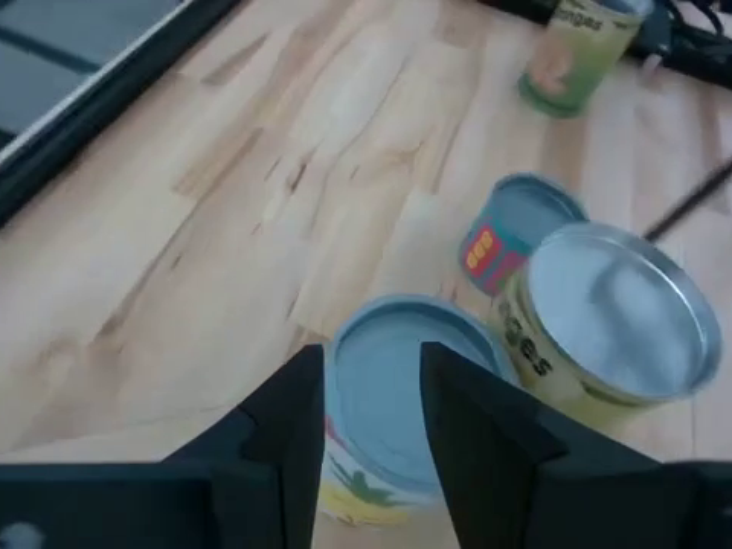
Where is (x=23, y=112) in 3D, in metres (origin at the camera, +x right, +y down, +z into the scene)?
(-1.070, -0.508, 1.452)

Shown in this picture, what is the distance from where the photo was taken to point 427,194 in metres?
0.387

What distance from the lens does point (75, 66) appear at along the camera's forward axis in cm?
161.6

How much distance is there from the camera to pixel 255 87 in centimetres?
41.6

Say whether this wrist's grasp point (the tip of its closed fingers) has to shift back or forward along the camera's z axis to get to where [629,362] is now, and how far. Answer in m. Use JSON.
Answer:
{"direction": "forward", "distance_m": 0.053}

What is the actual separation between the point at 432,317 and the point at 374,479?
5.8 cm

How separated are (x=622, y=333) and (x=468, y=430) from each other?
114 millimetres

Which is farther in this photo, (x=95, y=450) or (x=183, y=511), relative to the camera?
(x=95, y=450)

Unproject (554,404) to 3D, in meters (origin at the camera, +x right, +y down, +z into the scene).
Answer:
(0.062, 0.043, 0.168)

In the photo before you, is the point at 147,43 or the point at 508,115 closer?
the point at 147,43

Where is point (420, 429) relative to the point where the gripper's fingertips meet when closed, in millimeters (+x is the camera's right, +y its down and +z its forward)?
(15, 27, 41)

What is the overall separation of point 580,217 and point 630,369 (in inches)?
7.40

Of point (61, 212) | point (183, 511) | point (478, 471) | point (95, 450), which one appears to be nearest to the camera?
point (183, 511)

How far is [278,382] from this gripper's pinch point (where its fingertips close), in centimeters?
3.1

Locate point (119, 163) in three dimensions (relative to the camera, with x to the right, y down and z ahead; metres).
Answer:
(-0.176, -0.079, 0.339)

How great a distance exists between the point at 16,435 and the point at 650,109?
601 mm

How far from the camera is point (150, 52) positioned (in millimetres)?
396

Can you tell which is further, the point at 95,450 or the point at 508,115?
the point at 508,115

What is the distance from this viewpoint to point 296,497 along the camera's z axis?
0.066 metres

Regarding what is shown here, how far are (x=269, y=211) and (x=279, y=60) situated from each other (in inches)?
7.11

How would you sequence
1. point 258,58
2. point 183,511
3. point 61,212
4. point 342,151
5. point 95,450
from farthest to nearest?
point 258,58
point 342,151
point 61,212
point 95,450
point 183,511

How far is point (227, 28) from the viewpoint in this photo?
455mm

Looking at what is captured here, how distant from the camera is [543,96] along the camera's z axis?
0.476 meters

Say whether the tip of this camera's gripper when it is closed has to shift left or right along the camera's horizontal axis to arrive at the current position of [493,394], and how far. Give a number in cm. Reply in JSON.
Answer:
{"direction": "right", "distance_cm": 1.9}

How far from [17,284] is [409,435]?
255mm

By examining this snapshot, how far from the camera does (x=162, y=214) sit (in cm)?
32.3

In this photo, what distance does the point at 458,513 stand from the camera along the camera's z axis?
0.283 ft
